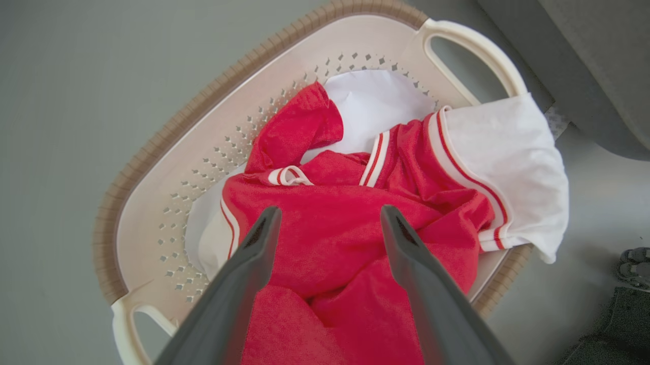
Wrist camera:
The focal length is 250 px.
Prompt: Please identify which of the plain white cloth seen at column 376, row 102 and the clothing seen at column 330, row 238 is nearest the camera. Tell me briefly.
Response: Should be the clothing.

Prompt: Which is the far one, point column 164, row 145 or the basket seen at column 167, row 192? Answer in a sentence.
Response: That would be the basket seen at column 167, row 192.

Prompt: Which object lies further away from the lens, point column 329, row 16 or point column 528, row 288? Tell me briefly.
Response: Point column 528, row 288, I'd say.

